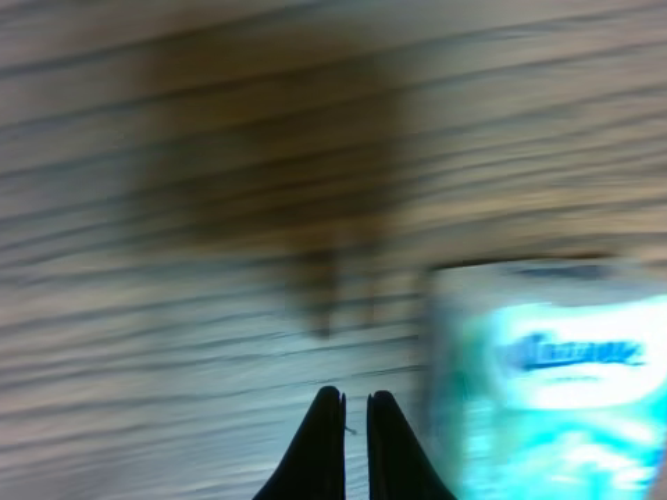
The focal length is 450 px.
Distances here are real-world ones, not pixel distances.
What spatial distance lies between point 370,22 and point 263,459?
0.11 meters

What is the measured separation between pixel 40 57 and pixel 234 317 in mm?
61

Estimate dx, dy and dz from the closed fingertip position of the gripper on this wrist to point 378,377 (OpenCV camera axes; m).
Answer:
(0.004, -0.001, 0.022)

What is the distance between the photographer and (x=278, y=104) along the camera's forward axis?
3.48 inches

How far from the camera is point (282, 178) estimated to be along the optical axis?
0.09m

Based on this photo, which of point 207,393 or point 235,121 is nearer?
point 235,121

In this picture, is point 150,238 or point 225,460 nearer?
point 150,238

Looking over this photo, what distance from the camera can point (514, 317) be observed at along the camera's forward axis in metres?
0.09

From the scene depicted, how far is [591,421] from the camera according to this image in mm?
94

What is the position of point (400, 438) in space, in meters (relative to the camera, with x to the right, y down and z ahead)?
(0.011, 0.030, 0.070)

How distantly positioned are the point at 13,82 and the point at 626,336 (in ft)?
0.42

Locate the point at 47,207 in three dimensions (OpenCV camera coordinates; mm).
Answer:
(-56, -8, 93)

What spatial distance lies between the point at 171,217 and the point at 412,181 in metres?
0.05

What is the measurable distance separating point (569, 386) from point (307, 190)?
6.9cm

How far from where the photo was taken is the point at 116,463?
4.70 inches

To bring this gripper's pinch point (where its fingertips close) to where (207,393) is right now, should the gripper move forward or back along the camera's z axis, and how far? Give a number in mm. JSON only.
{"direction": "forward", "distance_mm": 19}

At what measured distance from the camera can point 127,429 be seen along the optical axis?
4.55 inches

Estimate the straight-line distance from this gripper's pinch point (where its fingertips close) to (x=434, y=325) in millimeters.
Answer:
29

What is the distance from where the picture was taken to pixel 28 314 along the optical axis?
0.10m

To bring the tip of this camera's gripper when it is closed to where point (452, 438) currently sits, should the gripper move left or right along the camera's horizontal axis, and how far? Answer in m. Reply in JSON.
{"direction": "right", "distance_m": 0.021}

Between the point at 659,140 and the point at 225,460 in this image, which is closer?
the point at 659,140

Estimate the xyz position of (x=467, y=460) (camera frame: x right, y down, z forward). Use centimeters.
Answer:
(3.1, 4.9, 10.1)

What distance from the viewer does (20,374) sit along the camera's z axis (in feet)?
0.35

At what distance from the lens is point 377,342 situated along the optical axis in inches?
4.41
